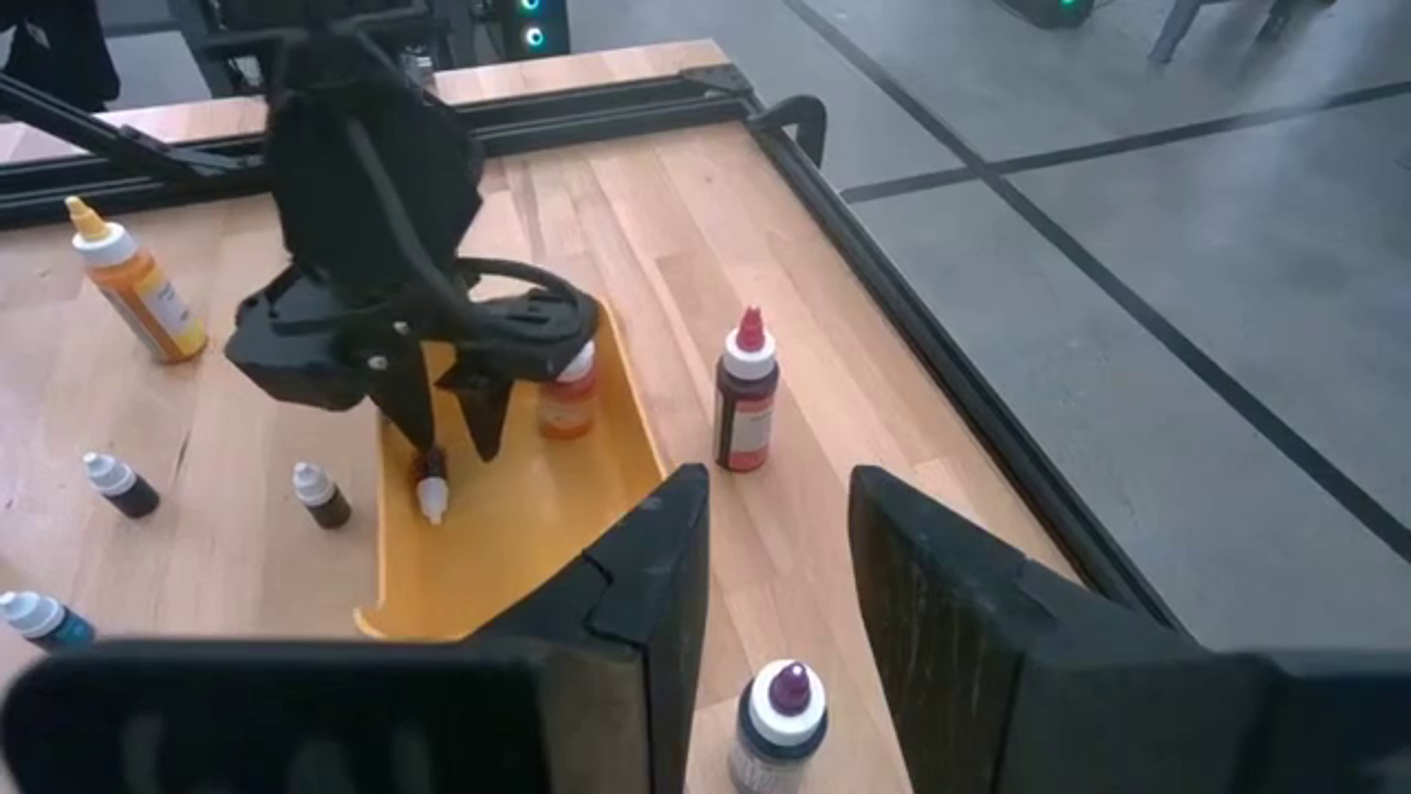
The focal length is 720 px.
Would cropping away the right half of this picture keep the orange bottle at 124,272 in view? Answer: Yes
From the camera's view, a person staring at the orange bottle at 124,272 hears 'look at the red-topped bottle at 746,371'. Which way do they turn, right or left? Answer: Right
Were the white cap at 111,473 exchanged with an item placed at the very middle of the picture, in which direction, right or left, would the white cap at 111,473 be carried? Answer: Right
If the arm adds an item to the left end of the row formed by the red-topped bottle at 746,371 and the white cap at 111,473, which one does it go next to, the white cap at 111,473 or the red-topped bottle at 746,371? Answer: The white cap
